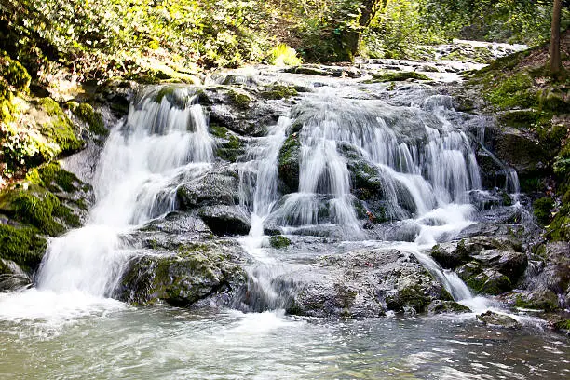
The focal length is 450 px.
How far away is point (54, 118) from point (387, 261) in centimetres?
663

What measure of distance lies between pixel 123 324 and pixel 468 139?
7874 mm

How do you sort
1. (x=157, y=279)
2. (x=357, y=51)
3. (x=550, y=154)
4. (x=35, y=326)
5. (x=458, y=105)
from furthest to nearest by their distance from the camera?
1. (x=357, y=51)
2. (x=458, y=105)
3. (x=550, y=154)
4. (x=157, y=279)
5. (x=35, y=326)

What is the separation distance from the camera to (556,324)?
14.9ft

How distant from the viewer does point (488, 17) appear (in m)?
12.3

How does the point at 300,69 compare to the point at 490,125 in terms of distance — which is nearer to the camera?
the point at 490,125

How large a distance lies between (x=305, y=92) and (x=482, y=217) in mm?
5591

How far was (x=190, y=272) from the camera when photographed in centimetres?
569

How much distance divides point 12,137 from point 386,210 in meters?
6.47

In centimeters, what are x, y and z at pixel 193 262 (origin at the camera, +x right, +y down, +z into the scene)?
(-117, 92, 581)

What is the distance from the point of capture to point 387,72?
51.2 feet

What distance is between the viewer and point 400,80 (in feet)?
45.1

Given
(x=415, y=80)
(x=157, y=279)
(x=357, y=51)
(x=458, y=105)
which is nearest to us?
(x=157, y=279)

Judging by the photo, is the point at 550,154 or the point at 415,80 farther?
the point at 415,80

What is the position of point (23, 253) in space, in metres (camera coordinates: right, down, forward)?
(-3.67, 0.90, 6.39)

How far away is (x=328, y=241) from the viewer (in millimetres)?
7195

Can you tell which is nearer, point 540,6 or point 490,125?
point 490,125

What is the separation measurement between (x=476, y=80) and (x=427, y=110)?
83.4 inches

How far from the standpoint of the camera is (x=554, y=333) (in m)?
4.36

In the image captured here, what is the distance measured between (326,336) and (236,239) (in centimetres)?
316

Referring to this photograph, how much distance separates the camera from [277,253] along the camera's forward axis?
667 cm

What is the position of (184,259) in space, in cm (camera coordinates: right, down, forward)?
(-129, 89, 586)

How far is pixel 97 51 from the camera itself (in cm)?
1000
